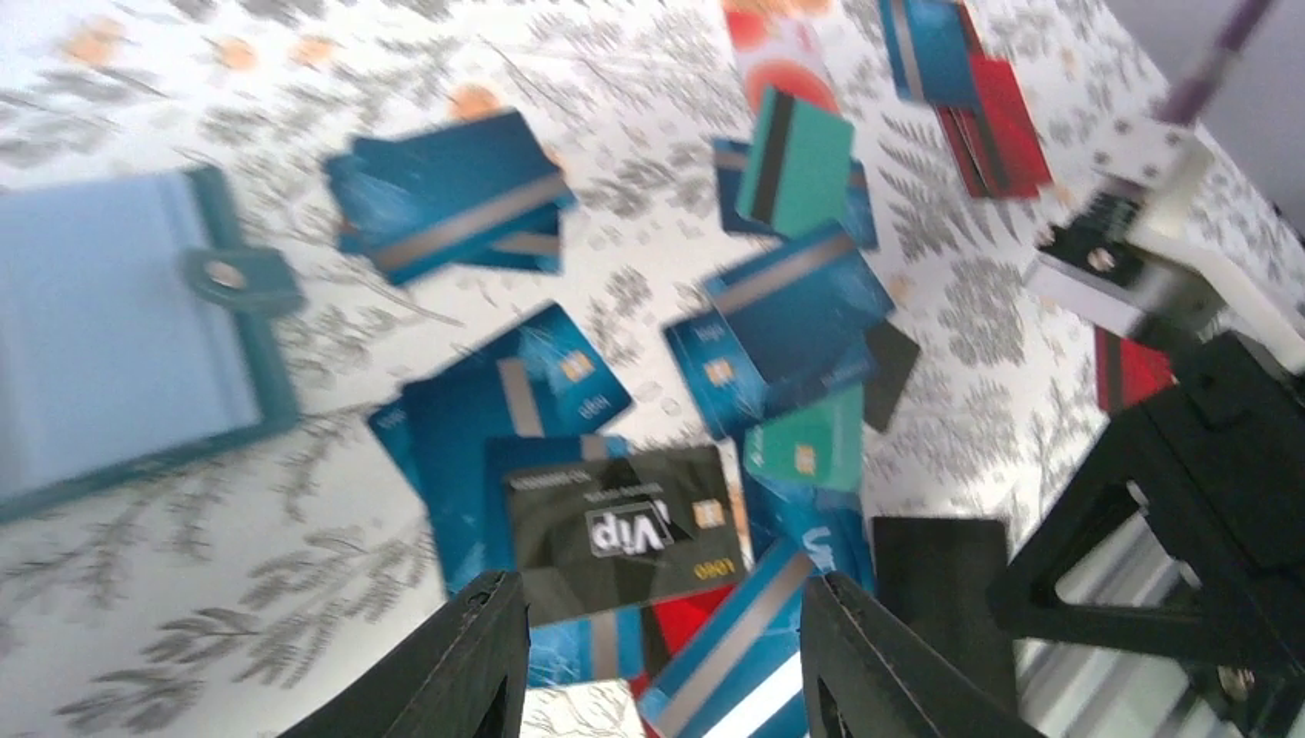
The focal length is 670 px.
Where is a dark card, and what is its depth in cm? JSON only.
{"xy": [622, 521], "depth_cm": 24.6}
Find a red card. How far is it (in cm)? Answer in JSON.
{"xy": [1134, 372], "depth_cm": 36.0}
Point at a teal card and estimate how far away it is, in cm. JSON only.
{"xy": [799, 154], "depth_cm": 33.6}
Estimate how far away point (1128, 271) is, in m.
0.181
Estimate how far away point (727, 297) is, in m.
0.293
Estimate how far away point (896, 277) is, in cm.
33.0
